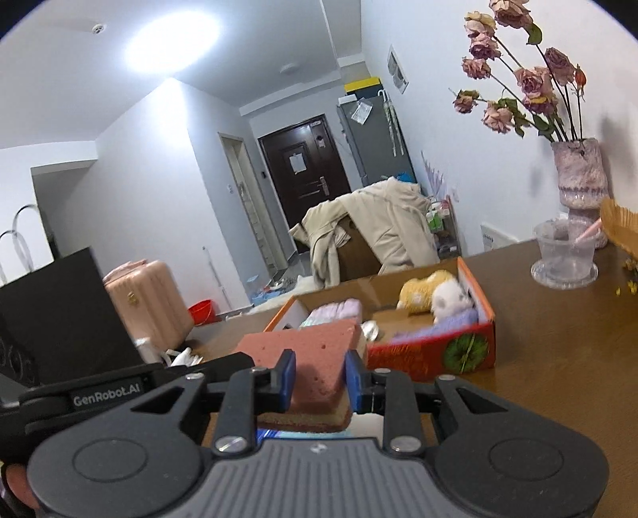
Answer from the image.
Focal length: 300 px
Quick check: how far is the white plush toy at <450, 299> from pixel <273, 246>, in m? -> About 4.002 metres.
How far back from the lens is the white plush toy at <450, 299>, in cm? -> About 40.8 centimetres.
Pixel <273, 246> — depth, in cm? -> About 426.2 centimetres.
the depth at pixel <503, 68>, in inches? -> About 23.9 inches.
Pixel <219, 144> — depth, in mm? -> About 3135 millimetres.
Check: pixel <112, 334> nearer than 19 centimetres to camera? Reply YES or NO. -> NO.
